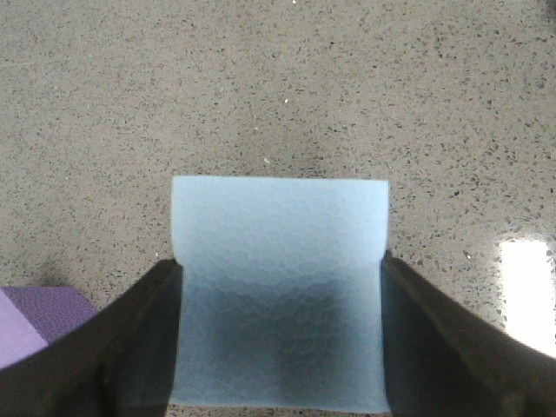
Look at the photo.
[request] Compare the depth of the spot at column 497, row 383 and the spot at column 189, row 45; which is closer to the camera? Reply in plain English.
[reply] Of the spot at column 497, row 383 and the spot at column 189, row 45, the shallower in depth is the spot at column 497, row 383.
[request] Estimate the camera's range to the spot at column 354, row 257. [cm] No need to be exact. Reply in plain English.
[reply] The spot at column 354, row 257 lies at roughly 11 cm from the camera.
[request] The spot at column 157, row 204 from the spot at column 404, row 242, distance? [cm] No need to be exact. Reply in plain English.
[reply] Taking depth into account, the spot at column 157, row 204 and the spot at column 404, row 242 are 16 cm apart.
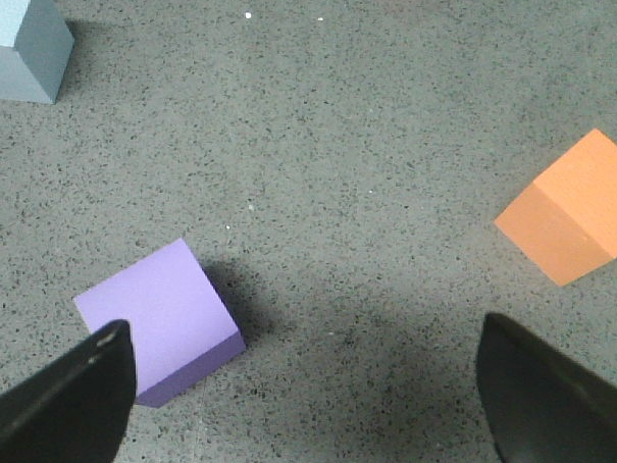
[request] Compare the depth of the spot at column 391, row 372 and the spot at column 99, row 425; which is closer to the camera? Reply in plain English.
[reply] Of the spot at column 391, row 372 and the spot at column 99, row 425, the shallower in depth is the spot at column 99, row 425.
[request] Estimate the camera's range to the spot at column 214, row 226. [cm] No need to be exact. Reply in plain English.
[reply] The spot at column 214, row 226 lies at roughly 33 cm from the camera.
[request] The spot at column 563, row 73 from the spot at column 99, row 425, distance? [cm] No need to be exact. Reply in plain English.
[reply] Taking depth into account, the spot at column 563, row 73 and the spot at column 99, row 425 are 42 cm apart.
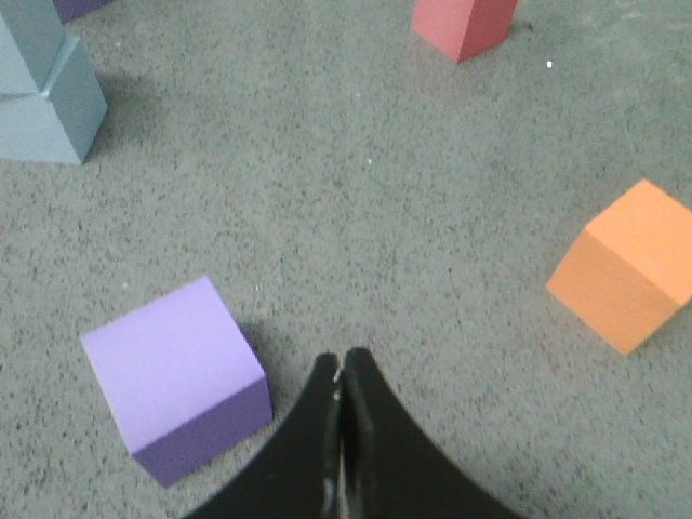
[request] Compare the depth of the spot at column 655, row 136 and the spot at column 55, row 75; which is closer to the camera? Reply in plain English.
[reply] Of the spot at column 655, row 136 and the spot at column 55, row 75, the shallower in depth is the spot at column 55, row 75.
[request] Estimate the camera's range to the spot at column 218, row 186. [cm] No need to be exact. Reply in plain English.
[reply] The spot at column 218, row 186 lies at roughly 37 cm from the camera.
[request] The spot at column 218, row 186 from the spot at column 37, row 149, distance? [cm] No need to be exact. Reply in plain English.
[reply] Taking depth into account, the spot at column 218, row 186 and the spot at column 37, row 149 are 12 cm apart.
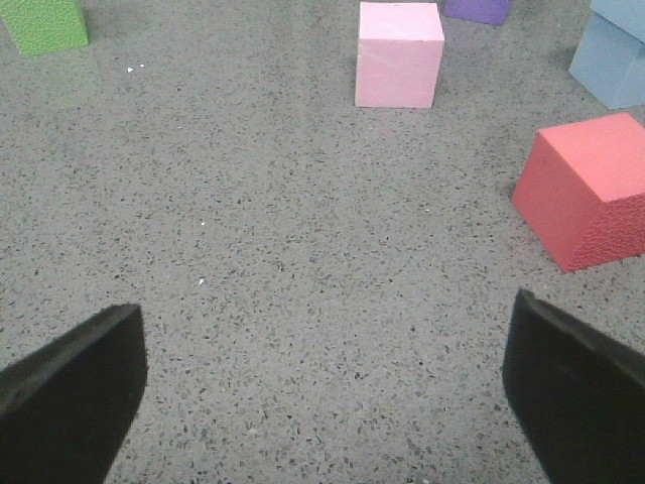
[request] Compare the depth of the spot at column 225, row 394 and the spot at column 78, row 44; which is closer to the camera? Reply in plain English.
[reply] Of the spot at column 225, row 394 and the spot at column 78, row 44, the shallower in depth is the spot at column 225, row 394.
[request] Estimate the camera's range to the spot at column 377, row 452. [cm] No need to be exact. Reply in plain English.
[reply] The spot at column 377, row 452 lies at roughly 23 cm from the camera.
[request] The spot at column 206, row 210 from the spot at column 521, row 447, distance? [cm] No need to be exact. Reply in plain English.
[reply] Taking depth into account, the spot at column 206, row 210 and the spot at column 521, row 447 are 23 cm apart.
